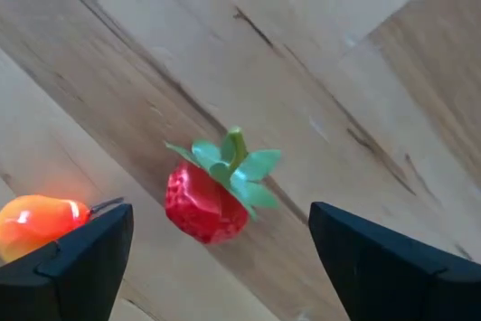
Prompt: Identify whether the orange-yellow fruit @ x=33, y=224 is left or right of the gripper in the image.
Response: left

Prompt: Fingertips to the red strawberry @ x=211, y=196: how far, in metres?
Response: 0.017

